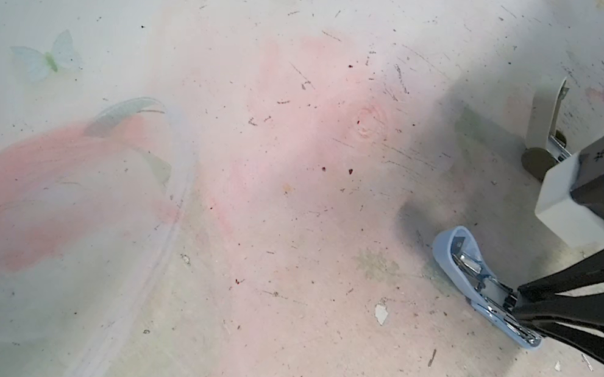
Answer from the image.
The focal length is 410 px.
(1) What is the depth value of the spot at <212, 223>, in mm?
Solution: 279 mm, roughly.
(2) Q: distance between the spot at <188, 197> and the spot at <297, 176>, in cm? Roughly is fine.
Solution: roughly 8 cm
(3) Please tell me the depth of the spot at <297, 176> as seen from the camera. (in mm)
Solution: Somewhere near 305 mm.
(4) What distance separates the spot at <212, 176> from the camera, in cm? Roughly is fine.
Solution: Looks like 29 cm.
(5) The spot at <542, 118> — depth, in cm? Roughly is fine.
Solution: Estimated at 31 cm.
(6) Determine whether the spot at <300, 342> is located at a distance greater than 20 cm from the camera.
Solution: yes
